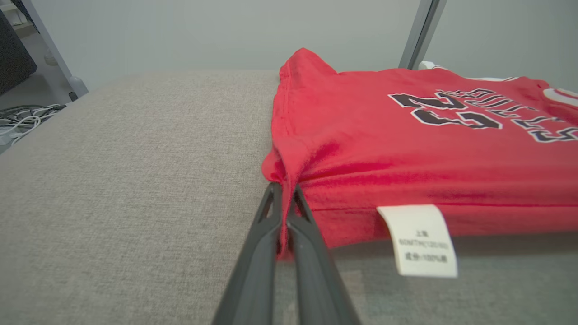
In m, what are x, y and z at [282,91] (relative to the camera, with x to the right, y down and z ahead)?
(-0.008, -0.093, 0.254)

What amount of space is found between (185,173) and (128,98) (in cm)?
19.1

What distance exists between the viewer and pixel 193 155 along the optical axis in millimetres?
191

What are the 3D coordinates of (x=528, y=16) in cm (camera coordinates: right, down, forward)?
(60.9, -39.7, 51.4)

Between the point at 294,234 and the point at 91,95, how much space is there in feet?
1.277

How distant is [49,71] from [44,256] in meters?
1.917

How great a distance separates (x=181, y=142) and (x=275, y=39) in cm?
49.3

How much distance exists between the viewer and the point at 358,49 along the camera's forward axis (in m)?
0.587

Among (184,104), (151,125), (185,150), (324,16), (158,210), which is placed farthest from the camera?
(324,16)

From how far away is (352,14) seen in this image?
1.752ft

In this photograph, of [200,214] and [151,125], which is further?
[151,125]

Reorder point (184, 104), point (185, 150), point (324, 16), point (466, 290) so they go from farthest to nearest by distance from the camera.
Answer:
1. point (324, 16)
2. point (184, 104)
3. point (185, 150)
4. point (466, 290)

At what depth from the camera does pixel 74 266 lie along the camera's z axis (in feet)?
0.414

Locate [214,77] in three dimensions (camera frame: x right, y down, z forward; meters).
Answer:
(-0.111, -0.141, 0.327)

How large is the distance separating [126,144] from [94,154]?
2.8cm

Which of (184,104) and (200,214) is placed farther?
(184,104)

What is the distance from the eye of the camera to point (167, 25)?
551 mm

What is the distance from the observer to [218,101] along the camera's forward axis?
0.263 meters

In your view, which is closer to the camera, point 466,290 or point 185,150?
point 466,290

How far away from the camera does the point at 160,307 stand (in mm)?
113

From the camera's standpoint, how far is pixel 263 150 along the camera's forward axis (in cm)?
19.4

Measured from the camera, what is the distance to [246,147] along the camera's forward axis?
198 mm

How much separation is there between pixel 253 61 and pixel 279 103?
1.507 ft
